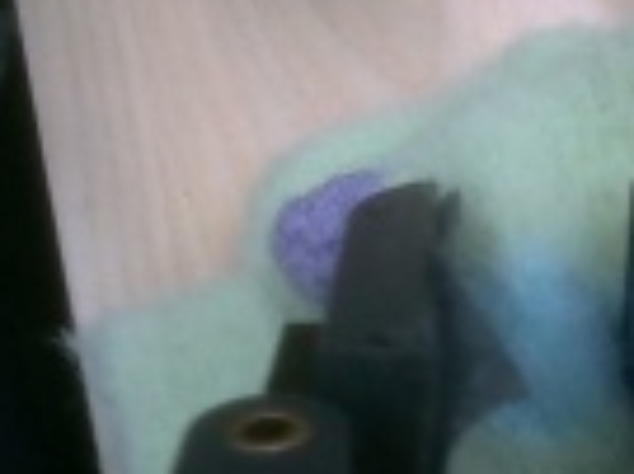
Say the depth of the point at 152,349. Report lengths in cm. 15.8 centimetres
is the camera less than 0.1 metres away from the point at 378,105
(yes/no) no
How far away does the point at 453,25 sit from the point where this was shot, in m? 0.174 metres
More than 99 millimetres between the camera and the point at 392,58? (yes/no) yes
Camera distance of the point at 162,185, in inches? 6.7 inches
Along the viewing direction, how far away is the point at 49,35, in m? 0.185 metres
